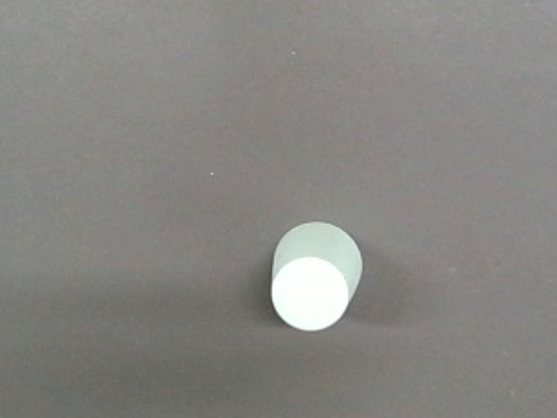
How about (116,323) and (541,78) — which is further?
(116,323)

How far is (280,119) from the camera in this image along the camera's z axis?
0.576 m

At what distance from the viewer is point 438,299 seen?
58.7 centimetres

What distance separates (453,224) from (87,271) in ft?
1.042

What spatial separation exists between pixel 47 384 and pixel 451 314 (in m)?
0.367

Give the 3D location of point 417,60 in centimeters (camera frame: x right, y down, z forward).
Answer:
(11.2, -11.9, 55.5)

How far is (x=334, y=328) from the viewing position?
0.602m

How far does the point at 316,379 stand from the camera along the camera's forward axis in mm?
613

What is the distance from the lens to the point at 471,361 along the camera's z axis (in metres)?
0.593

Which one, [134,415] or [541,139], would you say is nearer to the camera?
[541,139]

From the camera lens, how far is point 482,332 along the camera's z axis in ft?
1.928

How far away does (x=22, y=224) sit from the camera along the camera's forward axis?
0.619m

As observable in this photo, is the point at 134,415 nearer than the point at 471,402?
No

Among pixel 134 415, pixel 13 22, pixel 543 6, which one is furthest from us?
pixel 134 415

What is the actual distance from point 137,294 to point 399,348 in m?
0.232

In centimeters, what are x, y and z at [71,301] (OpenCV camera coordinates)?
(-18.1, 8.2, 62.6)

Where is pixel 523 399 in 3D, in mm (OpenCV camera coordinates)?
(214, 166, 594)

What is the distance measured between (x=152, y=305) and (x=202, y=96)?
18.7 centimetres

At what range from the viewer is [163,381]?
0.630 meters

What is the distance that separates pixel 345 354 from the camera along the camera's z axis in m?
0.605

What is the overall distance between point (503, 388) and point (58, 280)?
0.400 m

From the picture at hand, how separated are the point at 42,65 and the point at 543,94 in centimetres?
41.1

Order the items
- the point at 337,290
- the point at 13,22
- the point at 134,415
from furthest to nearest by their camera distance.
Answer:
the point at 134,415 → the point at 13,22 → the point at 337,290
